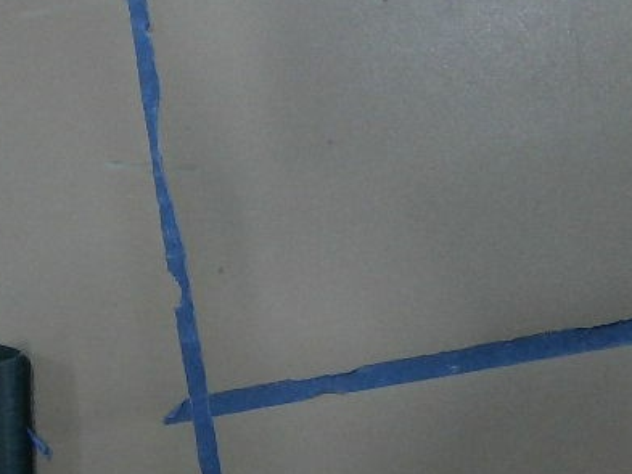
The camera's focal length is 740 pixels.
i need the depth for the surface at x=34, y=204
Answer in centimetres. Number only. 36.8
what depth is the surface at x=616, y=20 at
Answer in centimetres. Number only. 29.6
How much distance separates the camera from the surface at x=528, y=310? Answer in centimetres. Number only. 29.7
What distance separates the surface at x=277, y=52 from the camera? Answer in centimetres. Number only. 33.6
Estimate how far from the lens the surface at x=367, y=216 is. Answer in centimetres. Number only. 31.9
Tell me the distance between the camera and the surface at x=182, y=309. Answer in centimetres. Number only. 34.0
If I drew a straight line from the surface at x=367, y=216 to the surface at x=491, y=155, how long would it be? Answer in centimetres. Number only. 5.7
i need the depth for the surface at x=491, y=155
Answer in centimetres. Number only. 30.6
